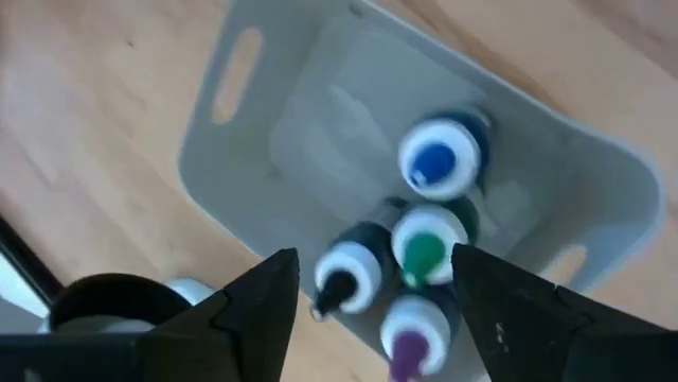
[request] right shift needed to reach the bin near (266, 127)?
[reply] no
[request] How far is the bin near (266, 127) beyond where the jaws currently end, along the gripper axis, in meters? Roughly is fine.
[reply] 0.16 meters in the pointing direction.
